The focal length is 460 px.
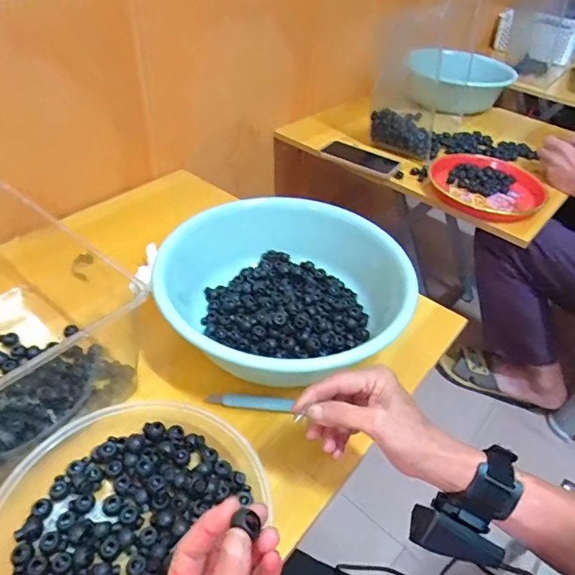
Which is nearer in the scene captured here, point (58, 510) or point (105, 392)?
point (58, 510)

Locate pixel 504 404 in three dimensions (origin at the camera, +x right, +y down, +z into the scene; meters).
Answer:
(0.532, 0.286, 1.115)

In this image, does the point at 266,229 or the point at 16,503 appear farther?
the point at 266,229

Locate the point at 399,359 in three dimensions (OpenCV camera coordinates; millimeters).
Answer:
(163, 105, 660)

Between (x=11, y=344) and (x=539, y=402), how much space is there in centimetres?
107.0

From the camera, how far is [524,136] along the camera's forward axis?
107.0 cm

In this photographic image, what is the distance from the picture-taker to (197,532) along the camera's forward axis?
0.879 ft

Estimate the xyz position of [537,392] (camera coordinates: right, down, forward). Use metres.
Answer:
(0.573, 0.240, 1.045)

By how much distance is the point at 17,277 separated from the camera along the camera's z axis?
24.99 inches

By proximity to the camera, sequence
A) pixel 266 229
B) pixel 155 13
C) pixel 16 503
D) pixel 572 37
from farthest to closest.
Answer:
pixel 572 37 → pixel 155 13 → pixel 266 229 → pixel 16 503

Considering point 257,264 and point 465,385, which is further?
point 465,385

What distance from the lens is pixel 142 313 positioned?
1.816 feet

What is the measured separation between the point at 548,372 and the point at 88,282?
0.953m

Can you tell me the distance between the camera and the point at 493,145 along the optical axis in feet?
3.297

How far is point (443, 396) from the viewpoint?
46.08 inches

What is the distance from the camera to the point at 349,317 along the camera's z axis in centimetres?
57.5

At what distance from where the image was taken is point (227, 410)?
0.494 meters

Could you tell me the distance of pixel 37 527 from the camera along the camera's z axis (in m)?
0.386

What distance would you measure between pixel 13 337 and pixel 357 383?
418mm

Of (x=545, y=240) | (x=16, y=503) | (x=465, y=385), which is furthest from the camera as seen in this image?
(x=465, y=385)

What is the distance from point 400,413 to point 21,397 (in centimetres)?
38.0

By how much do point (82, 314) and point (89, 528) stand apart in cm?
26.9

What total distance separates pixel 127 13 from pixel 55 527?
678 mm
